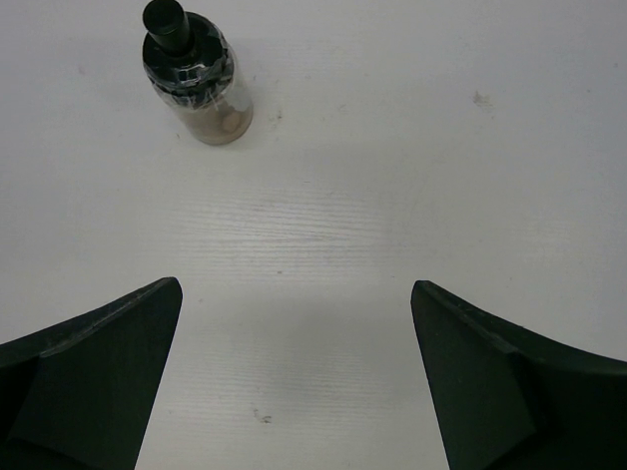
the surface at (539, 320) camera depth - 35.3cm
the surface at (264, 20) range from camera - 37.5cm
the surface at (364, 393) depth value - 34.2cm
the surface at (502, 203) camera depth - 36.4cm
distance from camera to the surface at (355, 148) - 36.5cm
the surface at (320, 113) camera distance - 36.8cm
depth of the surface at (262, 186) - 35.9cm
